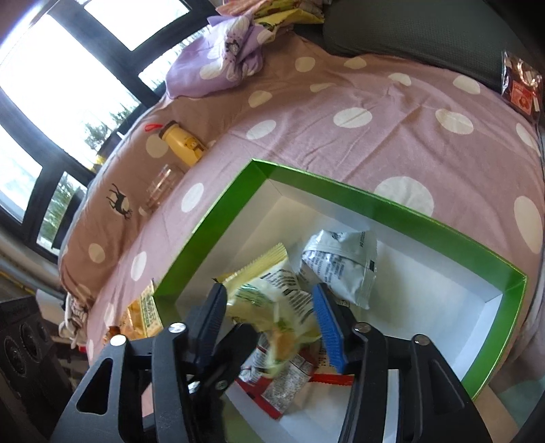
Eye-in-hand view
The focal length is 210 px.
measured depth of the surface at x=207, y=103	44.1 cm
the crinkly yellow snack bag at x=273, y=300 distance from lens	12.7 cm
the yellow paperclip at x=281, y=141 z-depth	not found
